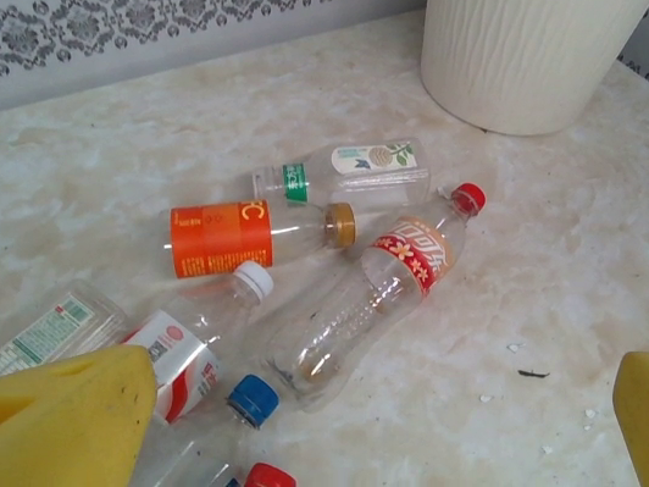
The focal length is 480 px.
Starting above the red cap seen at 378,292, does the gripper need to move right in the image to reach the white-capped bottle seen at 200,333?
no

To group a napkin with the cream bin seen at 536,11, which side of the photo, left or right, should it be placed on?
right

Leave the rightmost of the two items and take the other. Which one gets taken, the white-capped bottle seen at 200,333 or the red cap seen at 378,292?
the white-capped bottle

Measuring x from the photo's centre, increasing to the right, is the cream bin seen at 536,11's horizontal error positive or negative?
positive

